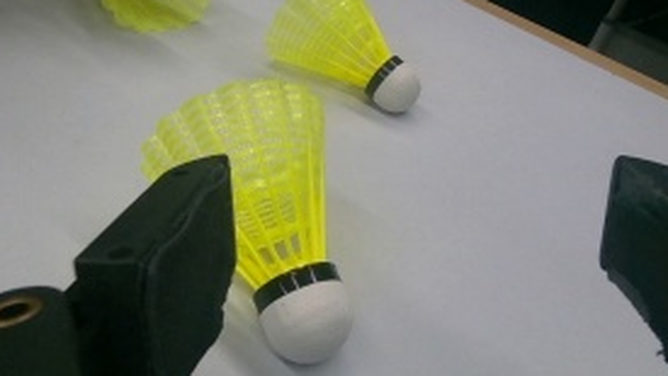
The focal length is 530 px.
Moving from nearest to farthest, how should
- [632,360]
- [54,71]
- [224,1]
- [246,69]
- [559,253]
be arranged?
[632,360], [559,253], [54,71], [246,69], [224,1]

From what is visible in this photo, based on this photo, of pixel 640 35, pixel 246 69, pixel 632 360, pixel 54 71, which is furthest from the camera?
pixel 640 35

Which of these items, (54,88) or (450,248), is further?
(54,88)

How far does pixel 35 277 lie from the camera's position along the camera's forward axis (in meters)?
0.169

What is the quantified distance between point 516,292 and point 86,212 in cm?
16.1

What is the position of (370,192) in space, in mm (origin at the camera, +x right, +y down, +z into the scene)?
(16, 2, 232)

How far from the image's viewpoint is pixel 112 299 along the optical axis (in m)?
0.065

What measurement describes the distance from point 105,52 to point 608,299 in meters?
0.260

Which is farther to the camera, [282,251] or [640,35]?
[640,35]

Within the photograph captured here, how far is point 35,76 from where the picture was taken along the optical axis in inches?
9.58

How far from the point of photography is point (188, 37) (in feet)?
0.985

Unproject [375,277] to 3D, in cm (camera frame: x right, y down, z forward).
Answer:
(1.6, 3.3, 19.6)

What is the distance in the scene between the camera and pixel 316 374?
0.533 ft

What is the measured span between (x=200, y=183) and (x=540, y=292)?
0.535 feet

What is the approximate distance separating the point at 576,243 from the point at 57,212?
0.209m

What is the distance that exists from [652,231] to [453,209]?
15.5 cm

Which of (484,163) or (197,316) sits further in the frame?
(484,163)

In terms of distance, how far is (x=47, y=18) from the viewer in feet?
0.928

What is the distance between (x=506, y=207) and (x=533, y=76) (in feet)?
0.539

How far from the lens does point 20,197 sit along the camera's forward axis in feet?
0.626

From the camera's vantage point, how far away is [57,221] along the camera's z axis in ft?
0.612

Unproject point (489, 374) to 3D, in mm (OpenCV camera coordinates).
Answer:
(51, 61, 172)

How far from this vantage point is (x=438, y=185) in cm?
24.6
